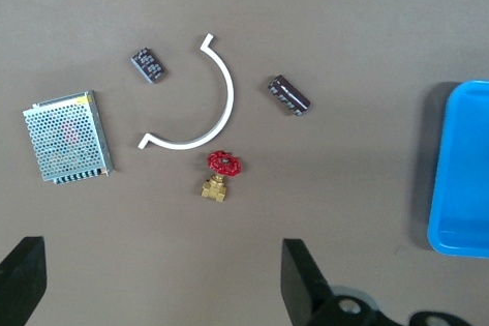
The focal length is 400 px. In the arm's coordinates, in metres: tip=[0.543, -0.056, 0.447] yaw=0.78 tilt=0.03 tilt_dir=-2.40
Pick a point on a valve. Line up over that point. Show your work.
Valve: at (222, 161)
Going straight down, the gripper lands at: (192, 123)
Gap right in the image ~ 0.045 m
Gap up in the image ~ -0.054 m
Image right, in the arm's axes = (cos(yaw), sin(yaw)) = (cos(0.78), sin(0.78)) = (0.711, 0.703)
Image up, in the arm's axes = (-sin(yaw), cos(yaw)) = (-0.703, 0.711)
Move = gap right * image right + gap up * image up = 0.045 * (0.711, 0.703) + (-0.054) * (-0.703, 0.711) = (0.070, -0.007) m
New position = tip + move = (0.543, -0.056) + (0.070, -0.007) = (0.613, -0.063) m
Distance to move = sqrt(0.070**2 + (-0.007)**2) = 0.070 m
Lined up before the move (within 0.02 m)? 0.070 >= 0.02, so no
